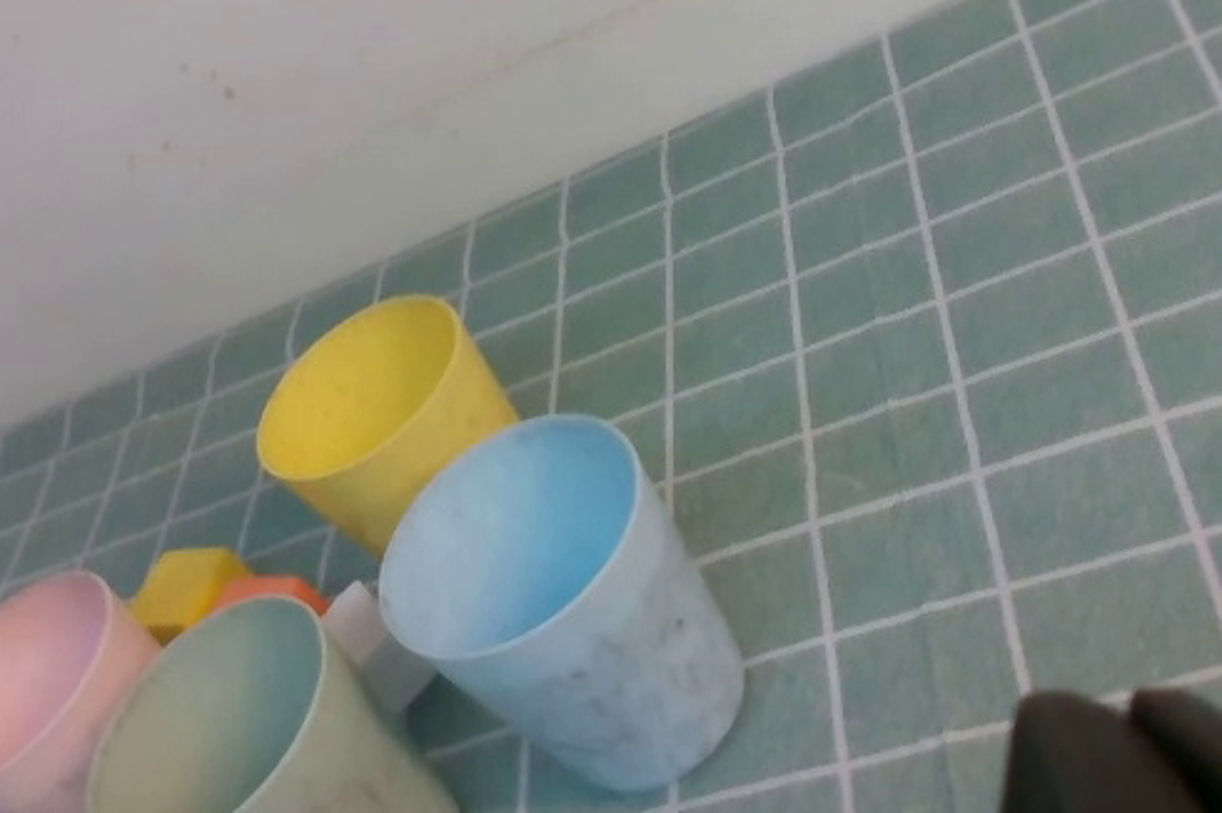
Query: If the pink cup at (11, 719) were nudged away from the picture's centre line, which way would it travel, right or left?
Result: left
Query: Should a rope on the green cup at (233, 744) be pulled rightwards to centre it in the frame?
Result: yes
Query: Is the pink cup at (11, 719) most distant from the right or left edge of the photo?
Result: right
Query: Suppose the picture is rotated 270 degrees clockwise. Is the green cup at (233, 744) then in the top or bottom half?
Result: bottom
